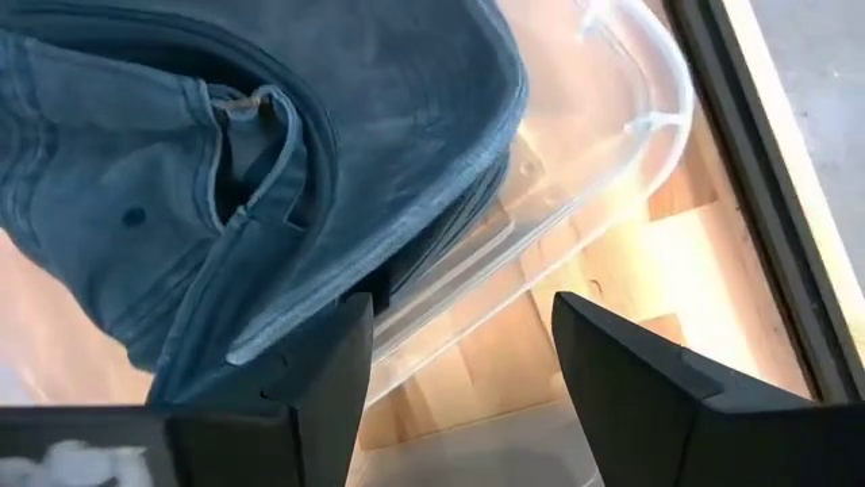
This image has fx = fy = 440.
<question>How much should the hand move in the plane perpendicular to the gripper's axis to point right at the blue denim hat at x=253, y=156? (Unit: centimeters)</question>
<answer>Left by 8.4 cm / up by 2.6 cm.</answer>
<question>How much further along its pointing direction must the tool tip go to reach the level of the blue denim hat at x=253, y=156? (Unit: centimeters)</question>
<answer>8.6 cm.</answer>
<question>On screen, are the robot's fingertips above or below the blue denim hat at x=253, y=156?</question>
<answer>Below.</answer>
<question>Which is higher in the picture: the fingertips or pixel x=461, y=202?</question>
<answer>Pixel x=461, y=202.</answer>
